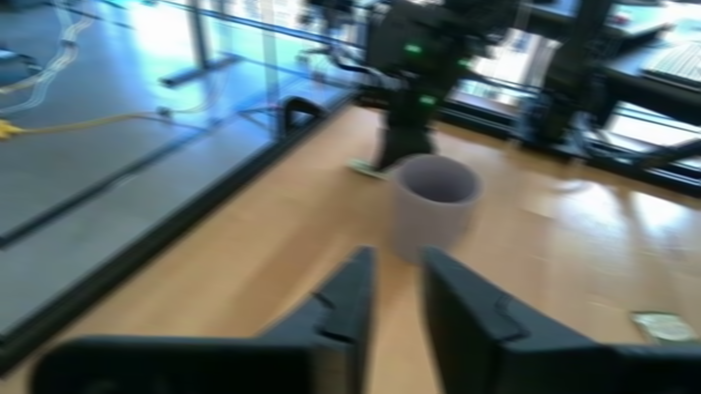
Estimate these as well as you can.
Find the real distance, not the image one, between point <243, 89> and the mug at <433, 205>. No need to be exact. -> Around 271 centimetres, point to point.
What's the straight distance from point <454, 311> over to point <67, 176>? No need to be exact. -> My estimate is 223 centimetres.
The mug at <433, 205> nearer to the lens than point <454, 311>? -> nope
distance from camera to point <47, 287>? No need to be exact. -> Looks like 132 centimetres.
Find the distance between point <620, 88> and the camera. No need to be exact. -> Around 86 centimetres.
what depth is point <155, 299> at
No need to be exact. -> Close to 36 centimetres.
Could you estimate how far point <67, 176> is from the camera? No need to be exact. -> Estimated at 181 centimetres.
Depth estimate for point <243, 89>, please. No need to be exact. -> Point <243, 89> sits about 280 centimetres away.
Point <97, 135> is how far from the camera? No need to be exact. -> The depth is 210 centimetres.
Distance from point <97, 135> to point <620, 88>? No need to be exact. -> Estimated: 241 centimetres.
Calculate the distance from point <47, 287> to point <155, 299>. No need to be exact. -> Estimated: 133 centimetres.
